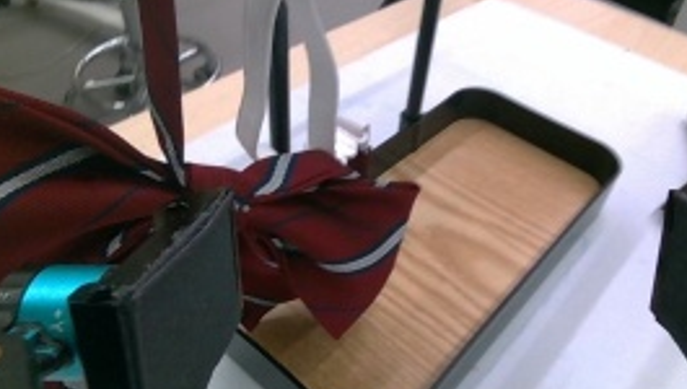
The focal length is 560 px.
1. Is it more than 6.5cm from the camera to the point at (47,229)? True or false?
true
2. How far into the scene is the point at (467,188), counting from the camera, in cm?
28.8cm
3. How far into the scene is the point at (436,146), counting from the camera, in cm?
31.0cm
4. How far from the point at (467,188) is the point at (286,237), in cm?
15.7cm
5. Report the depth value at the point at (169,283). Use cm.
7.7cm
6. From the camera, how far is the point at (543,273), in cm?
24.0cm
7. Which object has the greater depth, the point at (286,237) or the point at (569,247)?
the point at (569,247)
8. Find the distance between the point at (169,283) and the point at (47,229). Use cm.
6.5cm
